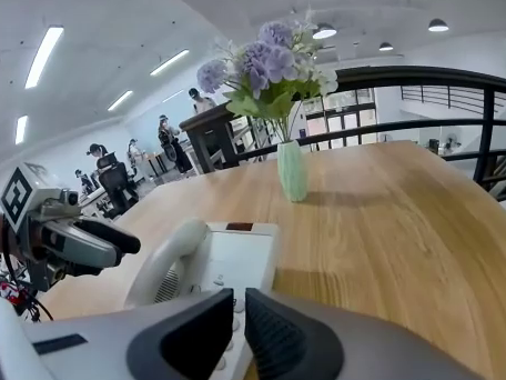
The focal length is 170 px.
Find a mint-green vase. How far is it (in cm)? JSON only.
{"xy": [291, 162], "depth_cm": 29.9}
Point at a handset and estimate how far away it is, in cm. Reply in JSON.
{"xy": [186, 237], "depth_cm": 22.1}
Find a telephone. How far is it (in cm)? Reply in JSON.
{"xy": [204, 257], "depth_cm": 20.6}
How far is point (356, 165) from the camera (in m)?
0.386
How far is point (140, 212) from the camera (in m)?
0.649
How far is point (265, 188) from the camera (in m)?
0.447
